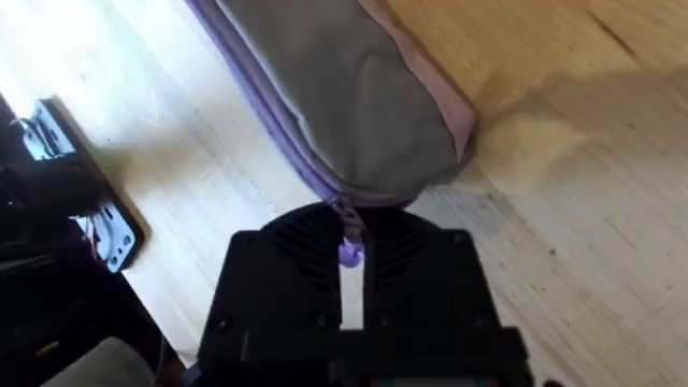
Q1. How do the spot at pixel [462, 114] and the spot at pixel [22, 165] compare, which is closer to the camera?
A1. The spot at pixel [462, 114]

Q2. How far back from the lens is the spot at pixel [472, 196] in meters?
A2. Approx. 0.239m

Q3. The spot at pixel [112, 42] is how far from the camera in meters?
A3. Approx. 0.369m

